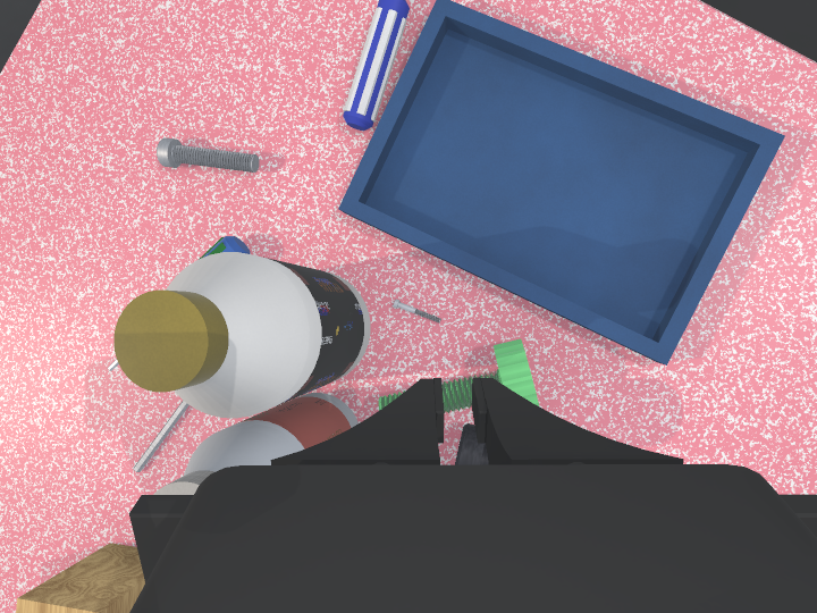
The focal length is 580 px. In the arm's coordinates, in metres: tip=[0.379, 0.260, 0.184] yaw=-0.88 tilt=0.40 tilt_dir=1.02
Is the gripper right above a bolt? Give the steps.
Bolt: pixel (507, 375)
Where the gripper would land: (475, 354)
Error right in the image ≈ 0.016 m
Error up in the image ≈ -0.006 m
Image right, in the arm's axes = (cos(yaw), sin(yaw)) = (cos(-0.88), sin(-0.88)) = (0.637, -0.771)
Image up, in the arm's axes = (-sin(yaw), cos(yaw)) = (0.771, 0.637)
Move = error right × image right + error up × image up = 0.016 × (0.637, -0.771) + (-0.006) × (0.771, 0.637) = (0.006, -0.016) m
Target = tip + move = (0.379, 0.260) + (0.006, -0.016) = (0.385, 0.244) m
Length of the move = √(0.006² + (-0.016)²) = 0.017 m
Lined up (within 0.02 m)? 0.017 < 0.02, so yes
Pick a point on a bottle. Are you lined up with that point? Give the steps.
Bottle: pixel (243, 334)
Where the gripper would land: (475, 354)
Error right in the image ≈ -0.070 m
Error up in the image ≈ 0.016 m
Image right, in the arm's axes = (cos(yaw), sin(yaw)) = (cos(-0.88), sin(-0.88)) = (0.637, -0.771)
Image up, in the arm's axes = (-sin(yaw), cos(yaw)) = (0.771, 0.637)
Move = error right × image right + error up × image up = -0.070 × (0.637, -0.771) + 0.016 × (0.771, 0.637) = (-0.032, 0.064) m
Target = tip + move = (0.379, 0.260) + (-0.032, 0.064) = (0.347, 0.324) m
Length of the move = √((-0.032)² + 0.064²) = 0.072 m
Lined up (within 0.02 m)? 0.072 ≥ 0.02, so no
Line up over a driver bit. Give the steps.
Driver bit: pixel (160, 436)
Where the gripper would land: (475, 354)
Error right in the image ≈ -0.174 m
Error up in the image ≈ -0.046 m
Image right, in the arm's axes = (cos(yaw), sin(yaw)) = (cos(-0.88), sin(-0.88)) = (0.637, -0.771)
Image up, in the arm's axes = (-sin(yaw), cos(yaw)) = (0.771, 0.637)
Move = error right × image right + error up × image up = -0.174 × (0.637, -0.771) + (-0.046) × (0.771, 0.637) = (-0.146, 0.105) m
Target = tip + move = (0.379, 0.260) + (-0.146, 0.105) = (0.233, 0.365) m
Length of the move = √((-0.146)² + 0.105²) = 0.180 m
Already lined up (within 0.02 m)? 0.180 ≥ 0.02, so no
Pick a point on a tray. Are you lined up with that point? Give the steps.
Tray: pixel (559, 177)
Where the gripper would land: (475, 354)
Error right in the image ≈ 0.043 m
Error up in the image ≈ 0.090 m
Image right, in the arm's axes = (cos(yaw), sin(yaw)) = (cos(-0.88), sin(-0.88)) = (0.637, -0.771)
Image up, in the arm's axes = (-sin(yaw), cos(yaw)) = (0.771, 0.637)
Move = error right × image right + error up × image up = 0.043 × (0.637, -0.771) + 0.090 × (0.771, 0.637) = (0.097, 0.024) m
Target = tip + move = (0.379, 0.260) + (0.097, 0.024) = (0.476, 0.284) m
Length of the move = √(0.097² + 0.024²) = 0.100 m
Lined up (within 0.02 m)? 0.100 ≥ 0.02, so no
